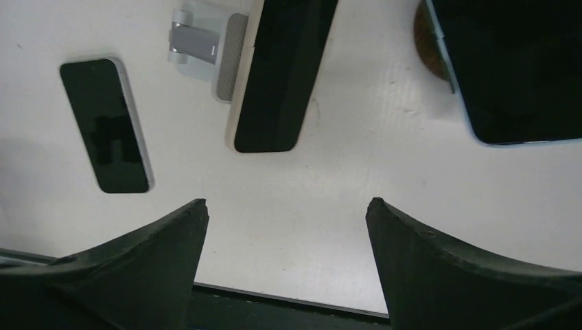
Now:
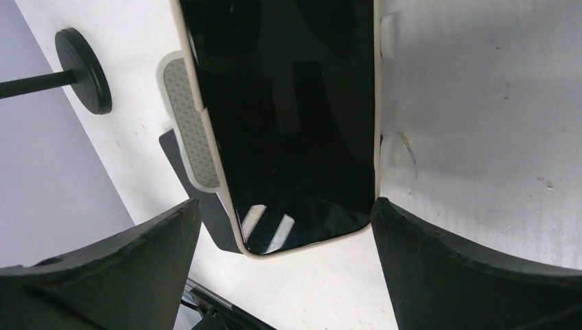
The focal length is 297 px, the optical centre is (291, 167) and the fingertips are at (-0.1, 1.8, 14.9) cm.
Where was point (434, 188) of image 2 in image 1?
[324, 131]
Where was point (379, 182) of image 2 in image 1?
[304, 122]
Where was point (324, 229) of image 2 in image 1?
[273, 144]
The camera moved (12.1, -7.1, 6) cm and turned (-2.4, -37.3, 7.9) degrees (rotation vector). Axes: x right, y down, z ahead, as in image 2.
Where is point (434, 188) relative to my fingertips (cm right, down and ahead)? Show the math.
In image 1: (324, 131)
Lens distortion: small
With the camera's turn undone = (324, 131) rotated by (2.4, 37.3, -7.9) degrees = (565, 79)
Parallax in x = 565 - 434 = 131 px
Pixels from centre = 565 - 291 = 274 px
Depth = (focal length * move right - pixels from centre * move ahead) / parallax = (297 * 12.1 - 274 * 6) / 131 = (3593.7 - 1644) / 131 = 1949.7 / 131 = 14.9 cm
Right of the camera = (x - centre x) * depth / focal length = (434 - 291) * 14.9 / 297 = 7.2 cm
Down from the camera = (y - centre y) * depth / focal length = (188 - 167) * 14.9 / 297 = 1.1 cm
From the fingertips = (right, down, depth) - fingertips = (7.2, 1.1, 14.9) - (-0.1, 1.8, 14.9) = (7.3, -0.7, 0.0) cm
Would closing now pinch that exact spot? no
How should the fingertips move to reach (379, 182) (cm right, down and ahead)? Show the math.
In image 1: (304, 122)
Lens distortion: small
With the camera's turn undone = (304, 122) rotated by (2.4, 37.3, -7.9) degrees = (528, 75)
Parallax in x = 528 - 379 = 149 px
Pixels from centre = 528 - 291 = 237 px
Depth = (focal length * move right - pixels from centre * move ahead) / parallax = (297 * 12.1 - 237 * 6) / 149 = (3593.7 - 1422) / 149 = 2171.7 / 149 = 14.6 cm
Right of the camera = (x - centre x) * depth / focal length = (379 - 291) * 14.6 / 297 = 4.3 cm
Down from the camera = (y - centre y) * depth / focal length = (182 - 167) * 14.6 / 297 = 0.7 cm
From the fingertips = (right, down, depth) - fingertips = (4.3, 0.7, 14.6) - (-0.1, 1.8, 14.9) = (4.4, -1.1, -0.3) cm
Would closing now pinch that exact spot? maybe
